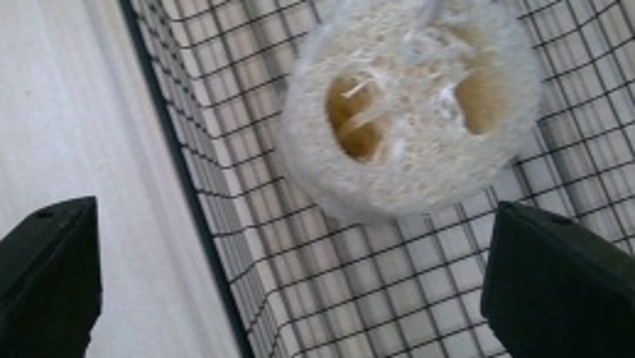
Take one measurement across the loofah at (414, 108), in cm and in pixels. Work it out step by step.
Real size ≈ 5.9 cm
Edge pixels: (324, 17), (488, 182)
Size in the image = √((488 − 324)² + (182 − 17)²) = 233 px
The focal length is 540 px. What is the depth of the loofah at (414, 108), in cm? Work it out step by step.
Distance = focal length × real size ÷ size in the image = 540 × 5.9 ÷ 233 = 13.7 cm
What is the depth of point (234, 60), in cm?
22.1
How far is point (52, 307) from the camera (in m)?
0.077
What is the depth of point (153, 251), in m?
0.222
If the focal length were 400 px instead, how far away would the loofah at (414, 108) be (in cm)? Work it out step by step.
Distance = focal length × real size ÷ size in the image = 400 × 5.9 ÷ 233 = 10.1 cm
